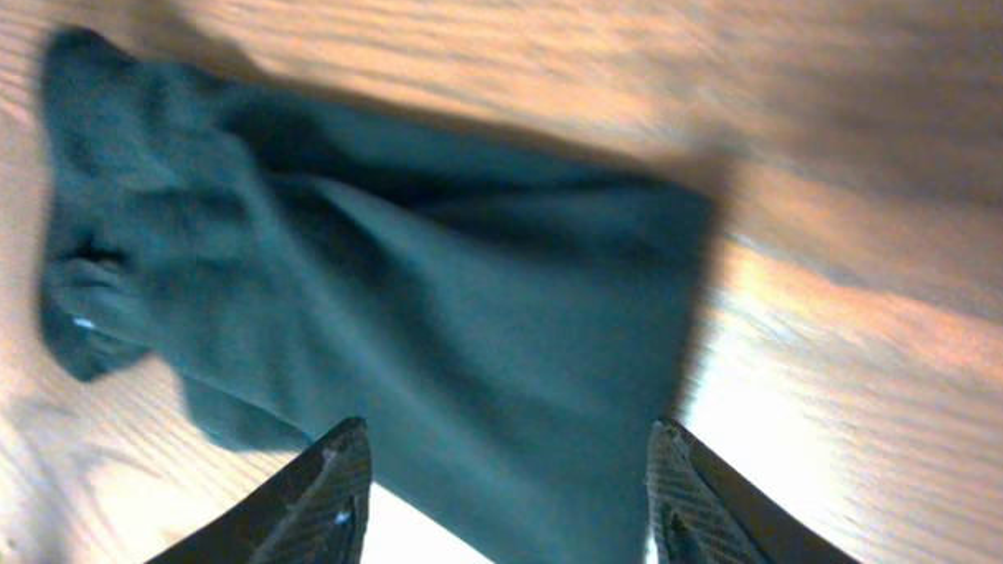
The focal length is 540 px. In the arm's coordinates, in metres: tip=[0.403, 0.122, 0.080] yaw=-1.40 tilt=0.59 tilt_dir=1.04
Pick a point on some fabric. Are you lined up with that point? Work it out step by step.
Fabric: pixel (393, 272)
Where the gripper would land: (630, 360)
Gap right in the picture ≈ -0.085 m
Gap up in the picture ≈ 0.026 m
Picture right, in the arm's axes = (cos(yaw), sin(yaw)) = (cos(-1.40), sin(-1.40)) = (0.170, -0.985)
Picture up, in the arm's axes = (-sin(yaw), cos(yaw)) = (0.985, 0.170)
Move = gap right × picture right + gap up × picture up = -0.085 × (0.170, -0.985) + 0.026 × (0.985, 0.170) = (0.011, 0.088) m
Goal = tip + move = (0.403, 0.122) + (0.011, 0.088) = (0.414, 0.210) m
Distance to move = √(0.011² + 0.088²) = 0.089 m
Lined up (within 0.02 m)? 0.089 ≥ 0.02, so no
